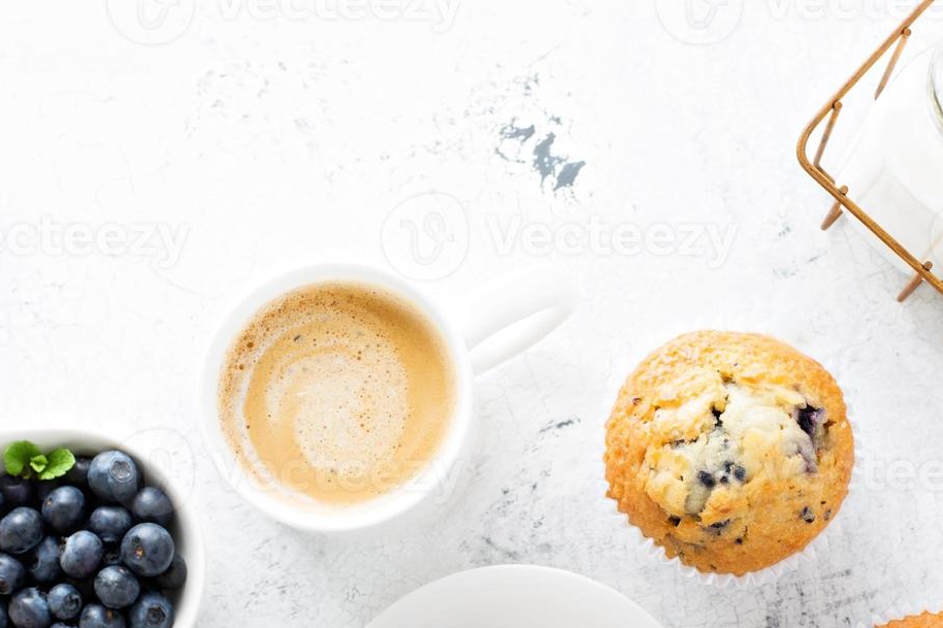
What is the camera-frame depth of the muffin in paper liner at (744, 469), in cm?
71.0
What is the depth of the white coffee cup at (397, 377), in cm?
71.7
